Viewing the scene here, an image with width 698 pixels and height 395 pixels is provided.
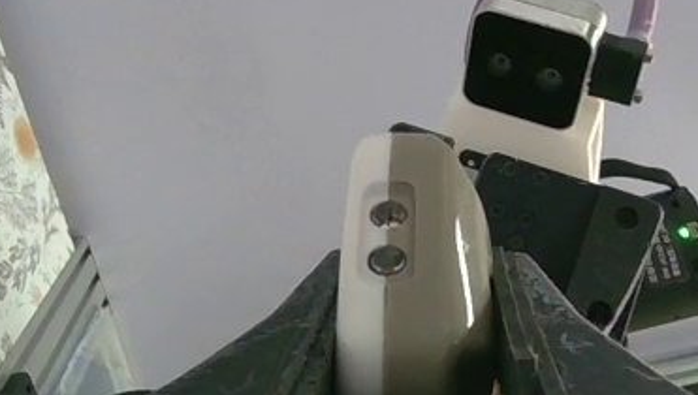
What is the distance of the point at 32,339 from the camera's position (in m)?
0.706

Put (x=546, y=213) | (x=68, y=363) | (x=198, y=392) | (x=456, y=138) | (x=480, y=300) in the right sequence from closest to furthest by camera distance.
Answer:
(x=198, y=392) < (x=480, y=300) < (x=546, y=213) < (x=456, y=138) < (x=68, y=363)

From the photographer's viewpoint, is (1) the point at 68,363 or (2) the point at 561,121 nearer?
(2) the point at 561,121

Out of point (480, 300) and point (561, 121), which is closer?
point (480, 300)

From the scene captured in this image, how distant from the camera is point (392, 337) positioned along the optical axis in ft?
0.344

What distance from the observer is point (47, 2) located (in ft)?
2.501

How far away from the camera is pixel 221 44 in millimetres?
780

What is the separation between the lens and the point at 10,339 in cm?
66.9

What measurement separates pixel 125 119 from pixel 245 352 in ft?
2.439

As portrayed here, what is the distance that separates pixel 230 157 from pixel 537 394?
2.479ft

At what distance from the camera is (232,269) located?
0.873 m

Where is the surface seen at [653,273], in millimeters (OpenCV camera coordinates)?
(123, 31, 314)

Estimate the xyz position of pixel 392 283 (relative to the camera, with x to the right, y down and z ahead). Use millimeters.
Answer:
(6, 11, 109)

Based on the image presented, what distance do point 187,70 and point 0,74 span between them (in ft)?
0.517

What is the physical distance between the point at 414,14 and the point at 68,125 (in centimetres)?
34.8

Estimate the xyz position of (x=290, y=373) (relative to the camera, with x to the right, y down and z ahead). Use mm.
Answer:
(-6, 19, 90)

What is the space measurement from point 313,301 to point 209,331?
31.93 inches

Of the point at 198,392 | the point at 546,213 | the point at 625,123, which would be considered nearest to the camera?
the point at 198,392

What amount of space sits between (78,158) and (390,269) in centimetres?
76.2

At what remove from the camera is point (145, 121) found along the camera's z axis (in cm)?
80.7

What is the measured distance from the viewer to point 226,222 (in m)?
0.852

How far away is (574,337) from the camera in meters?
0.098

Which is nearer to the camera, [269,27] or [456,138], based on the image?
[456,138]
